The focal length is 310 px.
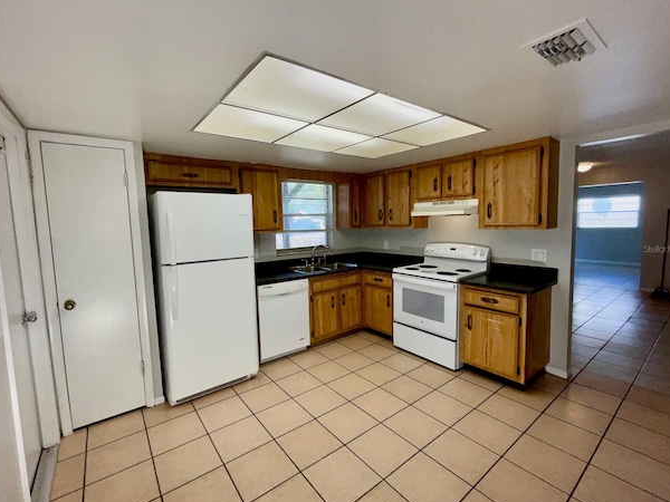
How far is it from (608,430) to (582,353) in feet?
4.69

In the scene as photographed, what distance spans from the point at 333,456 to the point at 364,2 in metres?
2.31

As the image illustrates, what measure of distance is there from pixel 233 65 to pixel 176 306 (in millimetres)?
1860

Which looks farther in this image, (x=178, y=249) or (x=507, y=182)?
(x=507, y=182)

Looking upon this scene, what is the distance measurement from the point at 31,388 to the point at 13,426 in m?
0.81

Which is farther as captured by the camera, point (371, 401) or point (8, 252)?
point (371, 401)

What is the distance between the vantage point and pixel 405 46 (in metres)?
1.19

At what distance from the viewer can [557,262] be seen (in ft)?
9.37

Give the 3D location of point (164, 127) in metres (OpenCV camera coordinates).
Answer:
(-1.16, -0.84, 2.05)

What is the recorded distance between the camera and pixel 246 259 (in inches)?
109

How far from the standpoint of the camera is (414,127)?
236cm

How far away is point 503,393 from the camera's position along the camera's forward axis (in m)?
2.63

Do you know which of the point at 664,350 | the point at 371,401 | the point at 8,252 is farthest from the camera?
the point at 664,350

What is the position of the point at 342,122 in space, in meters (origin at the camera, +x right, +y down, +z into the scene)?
(0.05, -0.93, 2.20)

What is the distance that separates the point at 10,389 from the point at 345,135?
2539 millimetres

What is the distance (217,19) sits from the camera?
3.23ft

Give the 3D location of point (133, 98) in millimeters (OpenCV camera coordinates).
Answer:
(-1067, -806, 1582)

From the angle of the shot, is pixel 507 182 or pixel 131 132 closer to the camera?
pixel 131 132

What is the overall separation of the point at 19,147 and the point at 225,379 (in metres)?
2.24

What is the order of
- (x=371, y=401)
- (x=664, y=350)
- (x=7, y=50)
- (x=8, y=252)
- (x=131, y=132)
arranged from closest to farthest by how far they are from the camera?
(x=7, y=50) → (x=8, y=252) → (x=131, y=132) → (x=371, y=401) → (x=664, y=350)

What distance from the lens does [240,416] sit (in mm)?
2366

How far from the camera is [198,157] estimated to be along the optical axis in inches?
115

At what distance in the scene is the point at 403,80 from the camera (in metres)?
1.49
